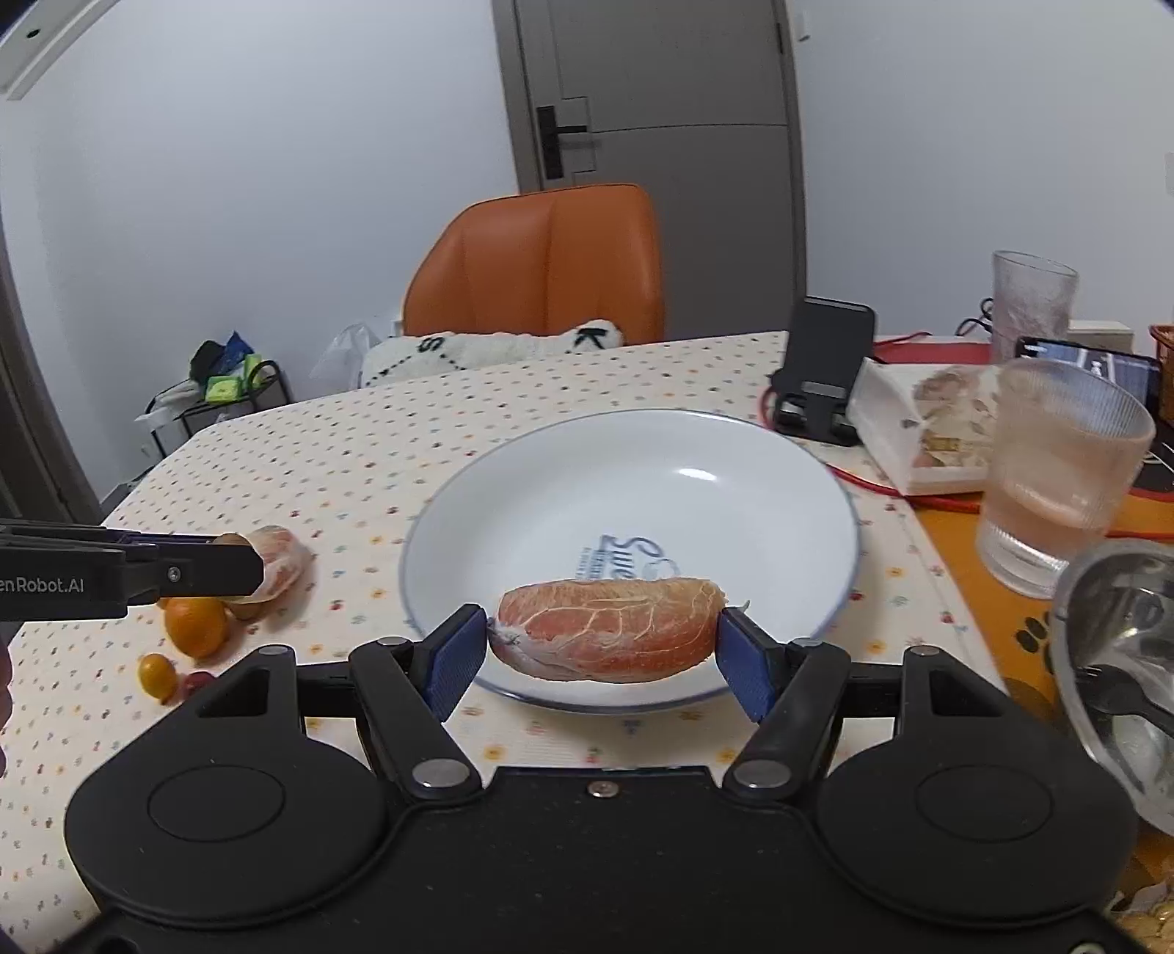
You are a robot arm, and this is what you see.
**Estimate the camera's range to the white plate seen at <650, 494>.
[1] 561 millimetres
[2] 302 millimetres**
2

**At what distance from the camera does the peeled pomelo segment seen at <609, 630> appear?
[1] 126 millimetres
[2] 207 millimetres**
1

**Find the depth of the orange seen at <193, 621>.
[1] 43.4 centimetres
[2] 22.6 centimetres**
2

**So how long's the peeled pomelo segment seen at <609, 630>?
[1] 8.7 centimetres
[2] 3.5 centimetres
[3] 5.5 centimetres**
3

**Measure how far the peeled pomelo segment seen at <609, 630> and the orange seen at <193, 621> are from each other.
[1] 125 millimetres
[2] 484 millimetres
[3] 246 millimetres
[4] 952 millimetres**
3

